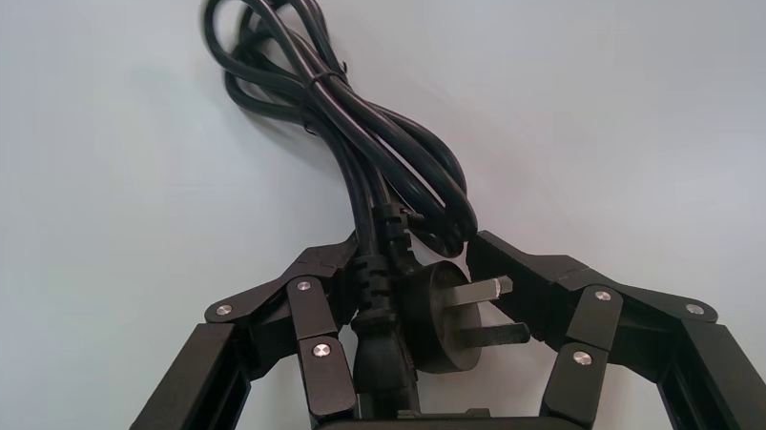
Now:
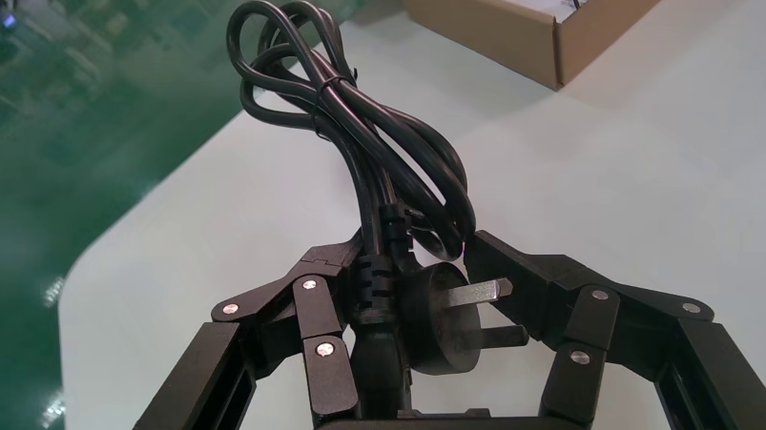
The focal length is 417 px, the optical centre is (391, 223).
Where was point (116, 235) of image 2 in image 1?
out of view
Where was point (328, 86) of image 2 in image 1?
moved
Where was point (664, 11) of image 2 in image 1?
out of view
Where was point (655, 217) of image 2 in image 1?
[465, 46]
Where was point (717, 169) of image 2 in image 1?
[528, 10]
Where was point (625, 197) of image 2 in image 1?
[443, 26]
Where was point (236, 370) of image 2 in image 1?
on the gripper
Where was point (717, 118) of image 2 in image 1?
out of view
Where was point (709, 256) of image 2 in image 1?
[500, 83]
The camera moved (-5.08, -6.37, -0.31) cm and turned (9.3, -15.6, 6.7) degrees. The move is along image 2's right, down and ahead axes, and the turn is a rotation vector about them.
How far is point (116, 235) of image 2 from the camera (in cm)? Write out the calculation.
In image 1: out of view, so can't triangulate
Depth by eye ≈ 44.6 cm
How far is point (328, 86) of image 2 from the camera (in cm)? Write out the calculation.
In image 1: it moved, so can't triangulate
Depth by eye ≈ 14.9 cm
